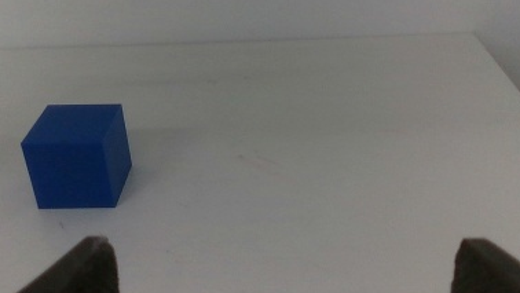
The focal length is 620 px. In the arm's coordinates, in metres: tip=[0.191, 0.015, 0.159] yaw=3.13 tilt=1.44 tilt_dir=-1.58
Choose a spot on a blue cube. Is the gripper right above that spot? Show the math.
Blue cube: at (77, 157)
Spot straight below the gripper: below the picture
Offset right in the picture ≈ -0.120 m
Offset up in the picture ≈ 0.242 m
Picture right, in the arm's axes = (cos(yaw), sin(yaw)) = (cos(3.13), sin(3.13)) = (-1.000, 0.012)
Picture up, in the arm's axes = (-sin(yaw), cos(yaw)) = (-0.012, -1.000)
Move = offset right * picture right + offset up * picture up = -0.120 * (-1.000, 0.012) + 0.242 * (-0.012, -1.000) = (0.117, -0.243) m
New position = tip + move = (0.191, 0.015) + (0.117, -0.243) = (0.308, -0.228) m
Distance to move = sqrt(0.117^2 + (-0.243)^2) = 0.270 m
Lined up (within 0.02 m)? 0.270 >= 0.02, so no
